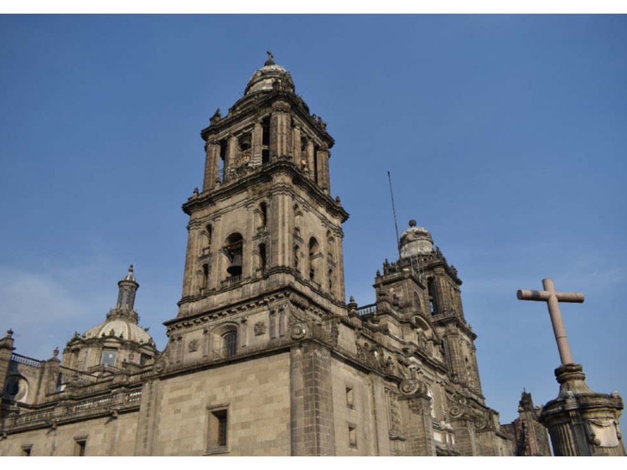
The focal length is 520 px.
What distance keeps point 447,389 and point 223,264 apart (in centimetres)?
2512

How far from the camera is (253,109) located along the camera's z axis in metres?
37.6

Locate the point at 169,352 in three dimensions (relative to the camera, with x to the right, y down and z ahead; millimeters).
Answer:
(-8566, 7003, 31057)

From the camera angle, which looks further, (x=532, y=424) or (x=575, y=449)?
(x=532, y=424)

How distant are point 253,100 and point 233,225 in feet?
35.4

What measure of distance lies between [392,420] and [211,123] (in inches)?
970

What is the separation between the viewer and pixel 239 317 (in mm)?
28898

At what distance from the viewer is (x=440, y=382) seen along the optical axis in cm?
4536

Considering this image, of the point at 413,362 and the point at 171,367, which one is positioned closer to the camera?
the point at 171,367

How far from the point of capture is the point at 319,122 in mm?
40693

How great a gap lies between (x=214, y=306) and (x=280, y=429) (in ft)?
29.9

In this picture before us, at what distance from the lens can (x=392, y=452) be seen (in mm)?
30298

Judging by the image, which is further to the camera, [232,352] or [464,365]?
[464,365]

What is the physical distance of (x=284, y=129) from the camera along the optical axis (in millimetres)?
35169

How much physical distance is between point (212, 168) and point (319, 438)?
836 inches

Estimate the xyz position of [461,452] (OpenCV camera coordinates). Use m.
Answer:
(11.71, 17.22, 41.59)

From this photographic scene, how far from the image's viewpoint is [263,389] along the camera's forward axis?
25.6 meters

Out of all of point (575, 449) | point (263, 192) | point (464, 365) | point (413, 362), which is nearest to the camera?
point (575, 449)

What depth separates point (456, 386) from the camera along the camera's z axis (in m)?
53.2

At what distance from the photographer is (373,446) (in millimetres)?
27549

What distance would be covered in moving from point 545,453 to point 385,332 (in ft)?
156

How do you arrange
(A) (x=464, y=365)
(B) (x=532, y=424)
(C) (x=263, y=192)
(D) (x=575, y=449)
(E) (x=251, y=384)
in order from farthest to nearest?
1. (B) (x=532, y=424)
2. (A) (x=464, y=365)
3. (C) (x=263, y=192)
4. (E) (x=251, y=384)
5. (D) (x=575, y=449)

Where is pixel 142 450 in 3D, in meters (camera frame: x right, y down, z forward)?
(-9.18, 11.59, 28.08)
